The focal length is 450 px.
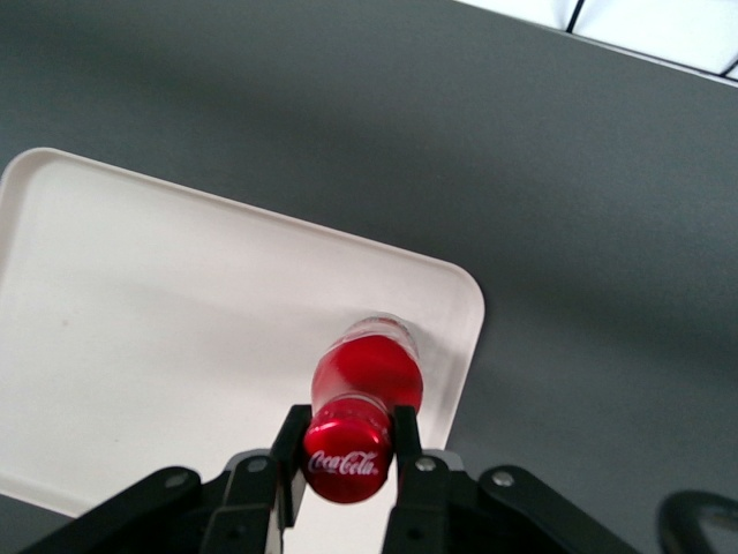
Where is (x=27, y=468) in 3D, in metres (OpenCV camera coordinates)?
(-0.276, 0.151, 0.350)

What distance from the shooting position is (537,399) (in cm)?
33.0

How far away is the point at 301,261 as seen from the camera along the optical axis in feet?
1.10

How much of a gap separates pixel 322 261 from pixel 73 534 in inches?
10.18

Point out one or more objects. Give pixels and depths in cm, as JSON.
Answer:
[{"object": "tray", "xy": [150, 335], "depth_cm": 34.4}, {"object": "coke bottle", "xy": [367, 379], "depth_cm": 17.7}]

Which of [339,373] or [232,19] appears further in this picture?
[232,19]

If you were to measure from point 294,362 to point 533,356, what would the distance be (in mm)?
179

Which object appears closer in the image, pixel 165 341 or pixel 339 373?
pixel 339 373

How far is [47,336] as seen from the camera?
348mm

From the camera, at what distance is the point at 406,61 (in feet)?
1.08

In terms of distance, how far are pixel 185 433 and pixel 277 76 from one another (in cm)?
28.3

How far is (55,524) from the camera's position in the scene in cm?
35.1

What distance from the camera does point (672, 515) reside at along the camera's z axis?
1.071 ft

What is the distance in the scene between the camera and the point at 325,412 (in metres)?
0.14

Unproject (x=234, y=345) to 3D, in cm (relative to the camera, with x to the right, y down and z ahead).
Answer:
(-10.7, 5.2, 34.0)

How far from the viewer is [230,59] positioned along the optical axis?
13.29 inches

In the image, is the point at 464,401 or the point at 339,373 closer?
the point at 339,373

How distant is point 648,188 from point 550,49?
12.6 cm
